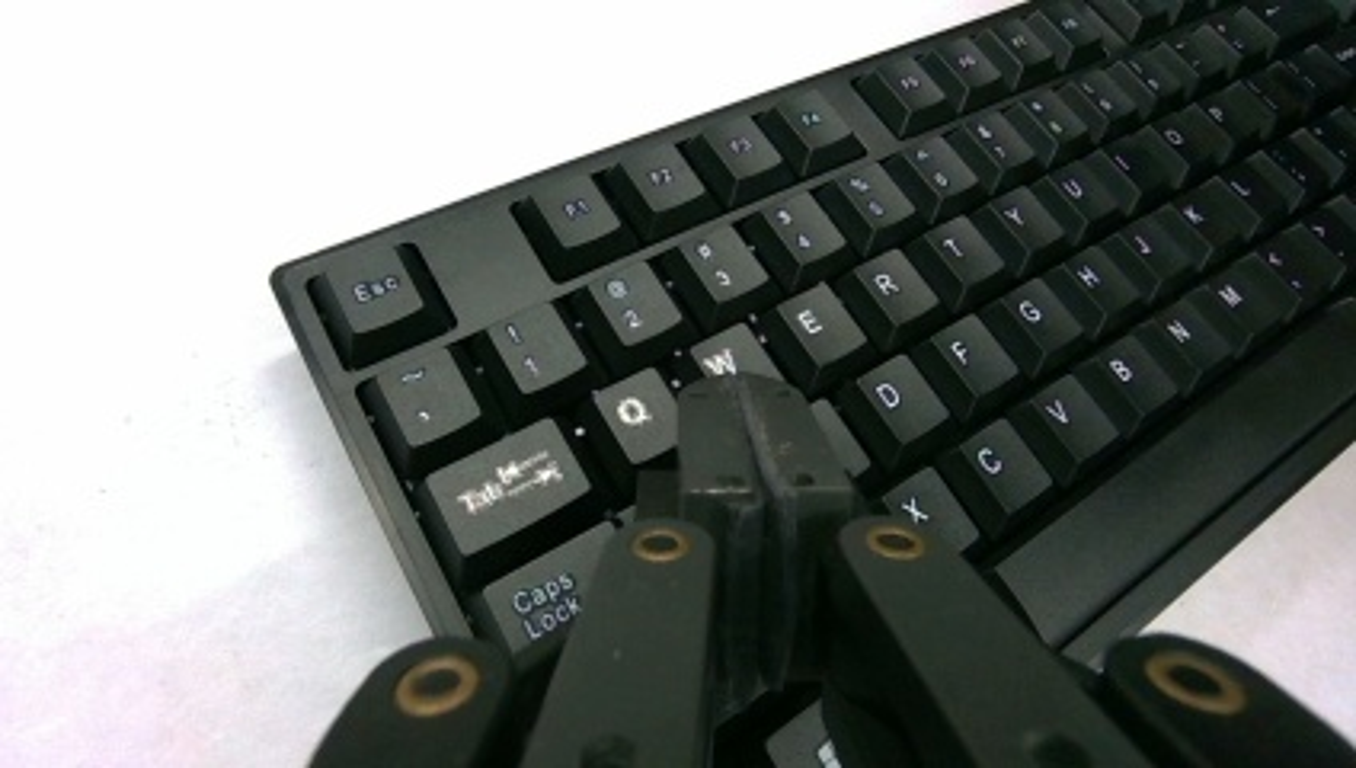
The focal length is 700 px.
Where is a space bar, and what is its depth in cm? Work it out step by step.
Position in the image: (1117, 532)
Opposite edges: (1170, 433), (1223, 501)
Apparent size = sqrt((1223 - 1170)^2 + (501 - 433)^2) = 86 px
Actual size: about 1.5 cm
Distance = focal length * actual size / apparent size = 700 * 1.5 / 86 = 12.2 cm
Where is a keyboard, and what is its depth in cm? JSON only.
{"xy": [1005, 232], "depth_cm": 14.5}
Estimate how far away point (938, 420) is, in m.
0.12
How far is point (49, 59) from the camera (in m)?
0.15
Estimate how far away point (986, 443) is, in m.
0.12
